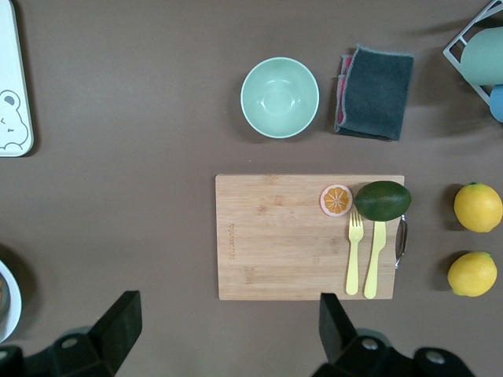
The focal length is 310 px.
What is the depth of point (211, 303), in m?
0.587
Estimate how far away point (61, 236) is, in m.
0.564
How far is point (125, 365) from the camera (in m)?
0.615
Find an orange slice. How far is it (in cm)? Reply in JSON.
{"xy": [335, 198], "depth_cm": 53.0}
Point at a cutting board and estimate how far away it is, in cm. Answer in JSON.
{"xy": [281, 250], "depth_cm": 55.3}
